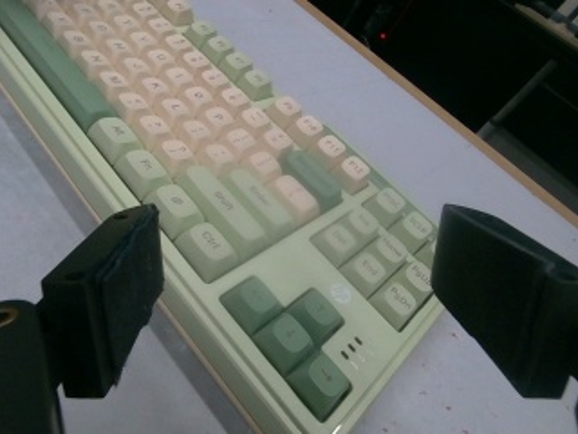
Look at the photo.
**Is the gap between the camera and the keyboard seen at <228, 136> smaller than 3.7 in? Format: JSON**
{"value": false}

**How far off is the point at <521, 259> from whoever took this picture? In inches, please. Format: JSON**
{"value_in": 3.0}

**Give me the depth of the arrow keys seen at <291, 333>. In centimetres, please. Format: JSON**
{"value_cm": 14.6}

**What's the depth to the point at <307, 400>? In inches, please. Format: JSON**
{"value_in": 5.4}

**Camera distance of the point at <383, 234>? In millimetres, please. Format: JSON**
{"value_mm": 210}

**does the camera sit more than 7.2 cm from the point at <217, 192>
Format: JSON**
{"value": true}

